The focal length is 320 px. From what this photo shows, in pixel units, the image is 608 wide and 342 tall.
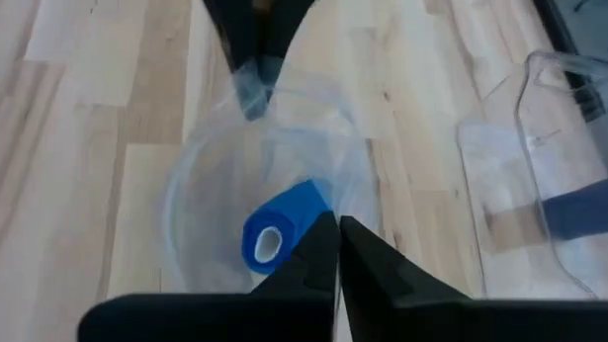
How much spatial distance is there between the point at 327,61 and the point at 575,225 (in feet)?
1.044

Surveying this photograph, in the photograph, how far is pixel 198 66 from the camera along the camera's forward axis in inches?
12.53

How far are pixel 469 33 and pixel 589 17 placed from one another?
2.746 metres

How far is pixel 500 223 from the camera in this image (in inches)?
13.54

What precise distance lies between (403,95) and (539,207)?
204 millimetres

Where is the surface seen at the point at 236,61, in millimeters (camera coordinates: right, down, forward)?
(-30, -49, 145)

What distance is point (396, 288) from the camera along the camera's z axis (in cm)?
6.0

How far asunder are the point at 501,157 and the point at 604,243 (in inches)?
6.21

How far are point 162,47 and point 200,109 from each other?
0.252 ft

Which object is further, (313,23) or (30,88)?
(313,23)

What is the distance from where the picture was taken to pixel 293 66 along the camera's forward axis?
13.75 inches

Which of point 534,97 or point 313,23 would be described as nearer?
point 313,23

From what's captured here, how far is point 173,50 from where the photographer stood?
31.8cm

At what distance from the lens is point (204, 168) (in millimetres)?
282

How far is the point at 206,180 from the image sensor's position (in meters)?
0.278

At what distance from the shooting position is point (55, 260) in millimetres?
229

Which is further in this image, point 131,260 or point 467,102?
point 467,102

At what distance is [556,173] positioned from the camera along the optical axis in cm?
39.4

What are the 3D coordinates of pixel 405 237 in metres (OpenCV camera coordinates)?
(0.099, 0.065, 0.308)

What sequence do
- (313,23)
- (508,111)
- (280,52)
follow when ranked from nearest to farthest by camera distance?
(280,52) < (508,111) < (313,23)

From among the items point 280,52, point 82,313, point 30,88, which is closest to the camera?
point 280,52

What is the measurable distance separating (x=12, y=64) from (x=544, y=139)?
580mm

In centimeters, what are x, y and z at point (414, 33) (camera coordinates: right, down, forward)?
(14.7, -18.3, 42.3)
